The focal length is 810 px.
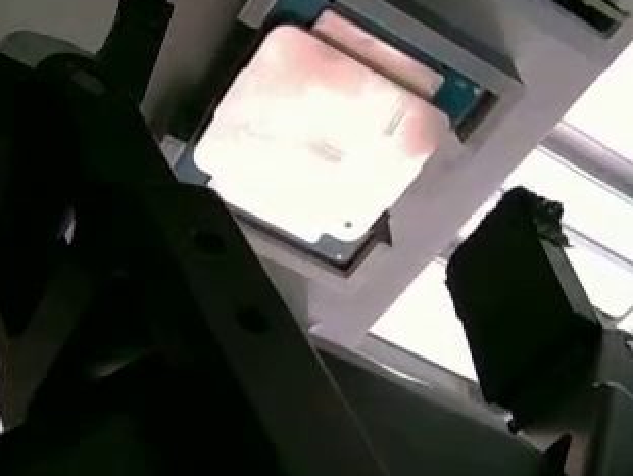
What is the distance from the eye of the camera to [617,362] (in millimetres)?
115

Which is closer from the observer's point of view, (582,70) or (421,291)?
(582,70)

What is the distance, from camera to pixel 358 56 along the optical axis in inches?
6.23

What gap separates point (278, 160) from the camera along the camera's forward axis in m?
0.17

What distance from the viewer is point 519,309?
0.13 meters

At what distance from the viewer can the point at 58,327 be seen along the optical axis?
0.10 meters

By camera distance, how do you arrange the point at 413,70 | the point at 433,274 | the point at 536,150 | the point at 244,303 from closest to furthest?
1. the point at 244,303
2. the point at 413,70
3. the point at 536,150
4. the point at 433,274

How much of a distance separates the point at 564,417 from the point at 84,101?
76 millimetres

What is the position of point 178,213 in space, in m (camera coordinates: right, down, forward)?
(-0.015, -0.003, 0.088)

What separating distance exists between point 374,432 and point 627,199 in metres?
0.14

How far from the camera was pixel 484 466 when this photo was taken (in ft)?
0.28

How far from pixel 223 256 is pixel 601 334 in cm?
6.4

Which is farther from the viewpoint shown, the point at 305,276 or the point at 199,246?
the point at 305,276

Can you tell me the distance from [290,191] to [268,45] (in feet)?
0.11

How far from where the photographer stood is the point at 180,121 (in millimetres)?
175

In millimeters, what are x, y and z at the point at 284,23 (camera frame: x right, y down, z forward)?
(-6, -41, 152)

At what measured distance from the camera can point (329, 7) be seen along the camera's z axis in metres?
0.15

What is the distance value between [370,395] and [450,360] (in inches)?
6.16

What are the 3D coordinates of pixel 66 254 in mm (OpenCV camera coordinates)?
(-30, 2, 97)

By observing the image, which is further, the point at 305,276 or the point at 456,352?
the point at 456,352

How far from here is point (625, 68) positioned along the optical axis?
18.2 centimetres

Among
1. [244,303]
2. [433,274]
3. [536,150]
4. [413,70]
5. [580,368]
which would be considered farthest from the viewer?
[433,274]
